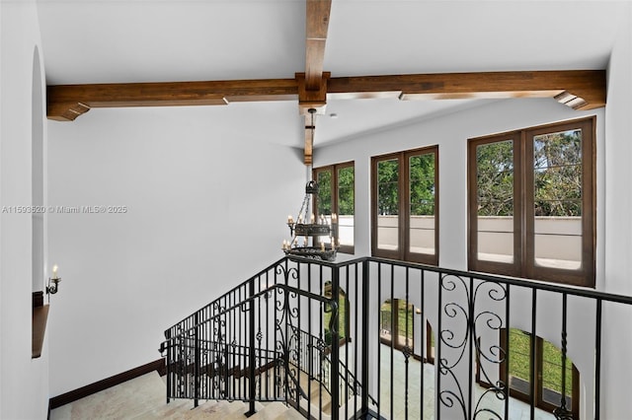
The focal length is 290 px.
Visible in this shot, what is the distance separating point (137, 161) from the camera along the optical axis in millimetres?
4242

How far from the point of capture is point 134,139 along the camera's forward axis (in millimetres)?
4215

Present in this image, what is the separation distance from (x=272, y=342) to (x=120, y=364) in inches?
107

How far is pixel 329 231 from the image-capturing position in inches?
127

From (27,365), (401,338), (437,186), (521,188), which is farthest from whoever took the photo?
(401,338)

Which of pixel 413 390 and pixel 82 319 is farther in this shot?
pixel 413 390

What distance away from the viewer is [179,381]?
350 centimetres

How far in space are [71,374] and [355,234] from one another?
4743 millimetres

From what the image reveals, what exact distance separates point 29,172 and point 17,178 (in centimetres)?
37

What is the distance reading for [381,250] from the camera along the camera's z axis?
17.7ft

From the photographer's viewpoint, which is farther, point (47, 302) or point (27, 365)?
point (47, 302)

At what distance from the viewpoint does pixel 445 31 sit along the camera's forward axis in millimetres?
2264

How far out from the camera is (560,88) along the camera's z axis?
2.81 meters

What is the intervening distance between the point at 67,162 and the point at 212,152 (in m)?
2.03

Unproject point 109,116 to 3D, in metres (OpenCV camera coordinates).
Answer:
(-2.87, -1.29, 3.96)

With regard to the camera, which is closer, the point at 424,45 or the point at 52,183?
the point at 424,45

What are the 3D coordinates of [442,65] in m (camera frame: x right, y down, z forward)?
(1.22, -1.40, 2.75)

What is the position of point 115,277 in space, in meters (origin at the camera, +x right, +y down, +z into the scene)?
(-2.83, 0.95, 4.01)

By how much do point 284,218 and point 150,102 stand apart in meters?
3.70

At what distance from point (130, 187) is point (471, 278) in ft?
14.7

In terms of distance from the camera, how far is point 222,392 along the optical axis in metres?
3.27

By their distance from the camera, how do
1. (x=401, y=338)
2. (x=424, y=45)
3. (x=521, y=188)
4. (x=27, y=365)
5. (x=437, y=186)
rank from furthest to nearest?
(x=401, y=338) → (x=437, y=186) → (x=521, y=188) → (x=424, y=45) → (x=27, y=365)

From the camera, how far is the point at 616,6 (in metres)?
2.04
